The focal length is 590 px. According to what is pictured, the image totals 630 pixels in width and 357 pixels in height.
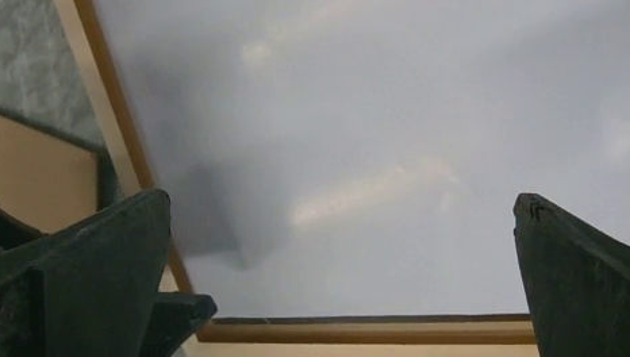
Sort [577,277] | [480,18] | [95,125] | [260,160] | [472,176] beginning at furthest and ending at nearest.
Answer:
[95,125], [260,160], [472,176], [480,18], [577,277]

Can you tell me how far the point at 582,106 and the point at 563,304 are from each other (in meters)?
0.172

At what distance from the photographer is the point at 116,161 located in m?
0.378

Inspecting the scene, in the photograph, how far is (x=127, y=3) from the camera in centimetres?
34.2

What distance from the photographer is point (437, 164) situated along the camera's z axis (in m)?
0.297

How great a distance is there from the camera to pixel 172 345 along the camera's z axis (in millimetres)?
333

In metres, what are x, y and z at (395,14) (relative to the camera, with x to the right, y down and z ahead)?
(0.039, -0.079, 0.276)

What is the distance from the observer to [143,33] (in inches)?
13.60

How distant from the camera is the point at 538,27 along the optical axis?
0.822 ft

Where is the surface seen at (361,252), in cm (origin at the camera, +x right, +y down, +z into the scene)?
(2.7, 4.1, 33.7)

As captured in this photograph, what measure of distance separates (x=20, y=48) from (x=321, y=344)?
27.1 centimetres

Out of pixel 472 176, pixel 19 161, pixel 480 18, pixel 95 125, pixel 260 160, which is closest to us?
pixel 480 18

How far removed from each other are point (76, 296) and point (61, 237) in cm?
1.2

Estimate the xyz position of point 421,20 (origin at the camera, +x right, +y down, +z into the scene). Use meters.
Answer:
(0.051, -0.075, 0.272)

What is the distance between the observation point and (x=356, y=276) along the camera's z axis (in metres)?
0.345

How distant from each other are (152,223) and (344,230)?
20.5 cm

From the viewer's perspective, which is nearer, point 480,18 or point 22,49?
point 480,18

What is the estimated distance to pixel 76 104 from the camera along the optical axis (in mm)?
391

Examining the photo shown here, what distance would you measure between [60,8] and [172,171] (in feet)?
0.384

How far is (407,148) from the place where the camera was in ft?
0.985

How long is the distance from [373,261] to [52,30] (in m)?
0.247

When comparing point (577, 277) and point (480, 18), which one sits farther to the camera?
point (480, 18)

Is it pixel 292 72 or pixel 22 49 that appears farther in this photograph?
pixel 22 49
